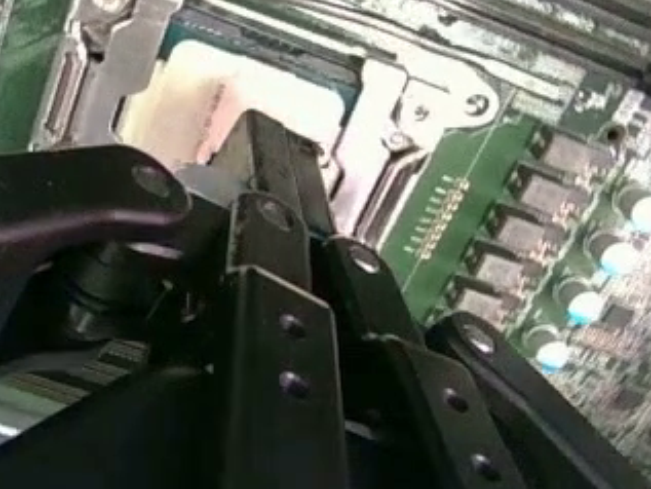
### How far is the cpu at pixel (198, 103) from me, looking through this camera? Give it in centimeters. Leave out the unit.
16.9

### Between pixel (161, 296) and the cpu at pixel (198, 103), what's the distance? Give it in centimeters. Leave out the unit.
6.8

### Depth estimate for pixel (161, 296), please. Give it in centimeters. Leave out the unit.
11.2

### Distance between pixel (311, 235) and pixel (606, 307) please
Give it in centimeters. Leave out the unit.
10.8

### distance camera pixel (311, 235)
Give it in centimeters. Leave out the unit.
13.3

